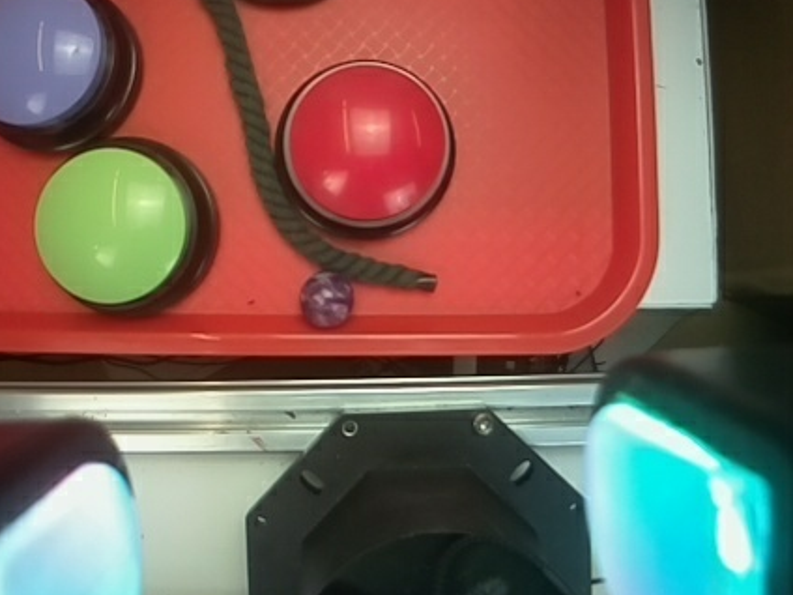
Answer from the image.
From where this photo was taken, how far away is the red button? Use m. If something is missing from the image, reply unknown. roughly 0.277 meters
Locate the tray with one point. If something is missing from the image, reply unknown. [547, 116]
